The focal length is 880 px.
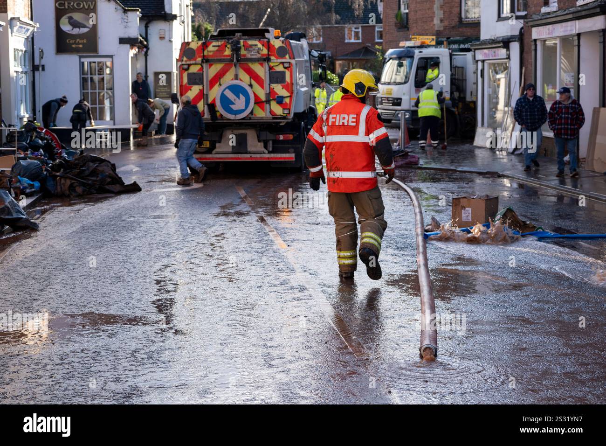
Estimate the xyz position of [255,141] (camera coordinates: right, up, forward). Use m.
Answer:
(-0.98, 1.69, 18.16)

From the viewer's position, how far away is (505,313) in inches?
279

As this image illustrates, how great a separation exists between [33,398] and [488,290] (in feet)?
13.9

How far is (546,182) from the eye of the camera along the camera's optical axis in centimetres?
1620

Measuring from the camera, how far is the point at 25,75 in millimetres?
27172

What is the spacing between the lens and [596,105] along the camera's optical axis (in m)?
19.0

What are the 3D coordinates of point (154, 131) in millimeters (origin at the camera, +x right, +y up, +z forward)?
(-5406, 3308, 31953)

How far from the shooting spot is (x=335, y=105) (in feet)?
27.2

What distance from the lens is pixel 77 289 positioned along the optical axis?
26.6 feet

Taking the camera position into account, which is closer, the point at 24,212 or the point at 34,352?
the point at 34,352

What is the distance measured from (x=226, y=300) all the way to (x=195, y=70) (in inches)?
427

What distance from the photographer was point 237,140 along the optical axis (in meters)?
18.1

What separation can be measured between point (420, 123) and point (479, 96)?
7.30 feet

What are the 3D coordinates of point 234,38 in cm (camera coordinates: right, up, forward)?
(-138, 373, 1775)

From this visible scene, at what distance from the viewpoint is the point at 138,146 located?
2698 cm

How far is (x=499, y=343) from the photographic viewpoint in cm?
625

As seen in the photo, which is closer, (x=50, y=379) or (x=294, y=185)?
(x=50, y=379)

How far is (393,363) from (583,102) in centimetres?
1537

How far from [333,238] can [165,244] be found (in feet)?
6.57

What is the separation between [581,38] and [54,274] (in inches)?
567
